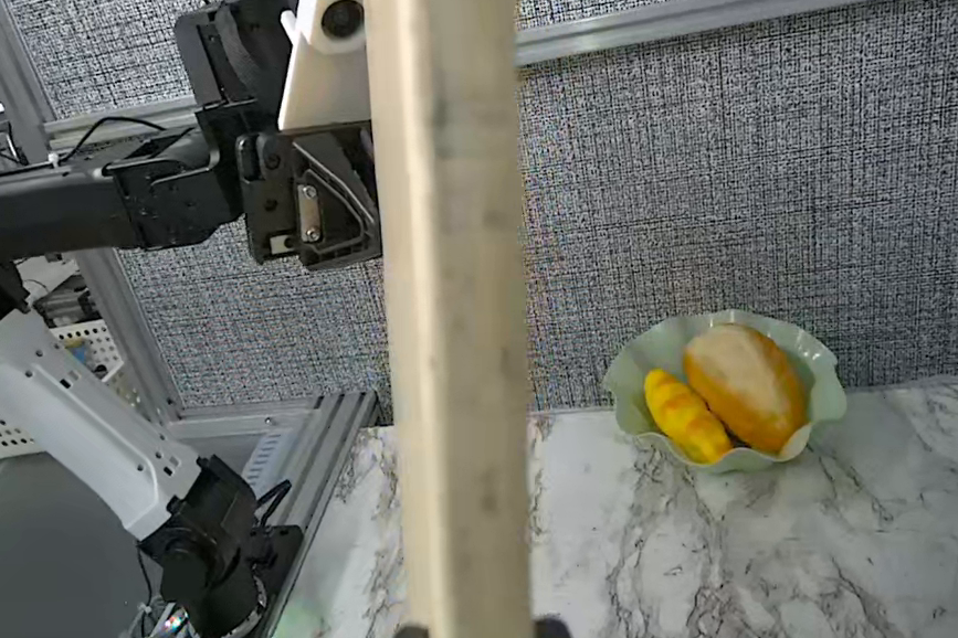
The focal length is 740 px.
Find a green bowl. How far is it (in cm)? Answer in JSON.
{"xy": [661, 346], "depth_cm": 83.4}
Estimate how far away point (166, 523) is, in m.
0.617
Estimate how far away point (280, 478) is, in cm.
86.8
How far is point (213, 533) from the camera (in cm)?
62.7
